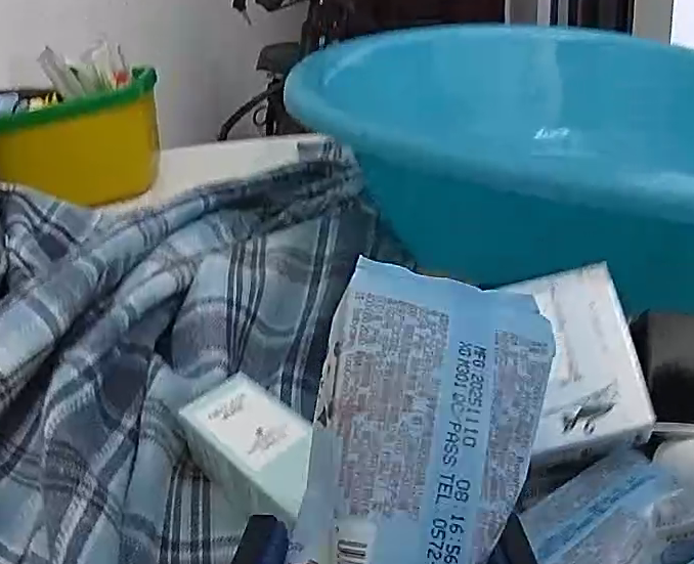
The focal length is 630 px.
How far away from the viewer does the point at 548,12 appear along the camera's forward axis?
9.668ft

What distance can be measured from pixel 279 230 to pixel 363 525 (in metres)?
0.24

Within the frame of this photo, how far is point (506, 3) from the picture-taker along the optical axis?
371.5 cm

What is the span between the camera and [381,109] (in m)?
0.39

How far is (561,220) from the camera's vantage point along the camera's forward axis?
8.47 inches

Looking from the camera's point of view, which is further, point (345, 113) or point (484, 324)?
point (345, 113)

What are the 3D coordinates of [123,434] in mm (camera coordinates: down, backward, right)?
(49, -197, -76)

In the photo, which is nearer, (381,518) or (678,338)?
(381,518)

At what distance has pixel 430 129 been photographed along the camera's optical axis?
418 mm

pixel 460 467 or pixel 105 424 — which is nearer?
pixel 460 467

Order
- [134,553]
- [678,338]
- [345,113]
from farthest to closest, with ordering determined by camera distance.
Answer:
[345,113]
[678,338]
[134,553]

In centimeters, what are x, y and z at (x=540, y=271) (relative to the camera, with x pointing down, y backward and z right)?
(-0.5, -24.2, 7.7)

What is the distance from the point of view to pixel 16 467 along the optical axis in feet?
0.71

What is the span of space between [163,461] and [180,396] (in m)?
0.03

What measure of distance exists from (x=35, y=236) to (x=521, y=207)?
28.2cm

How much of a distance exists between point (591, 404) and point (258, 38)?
246.3 centimetres

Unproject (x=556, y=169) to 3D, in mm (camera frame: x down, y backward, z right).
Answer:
(-36, -187, 64)

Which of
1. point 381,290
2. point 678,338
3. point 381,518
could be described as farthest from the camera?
point 678,338

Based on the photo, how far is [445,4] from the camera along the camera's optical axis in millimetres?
3779

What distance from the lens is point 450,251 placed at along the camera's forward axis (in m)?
0.27

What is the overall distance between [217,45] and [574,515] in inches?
77.38

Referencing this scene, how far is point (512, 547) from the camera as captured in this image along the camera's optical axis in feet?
0.32

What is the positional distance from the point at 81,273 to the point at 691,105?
1.352ft
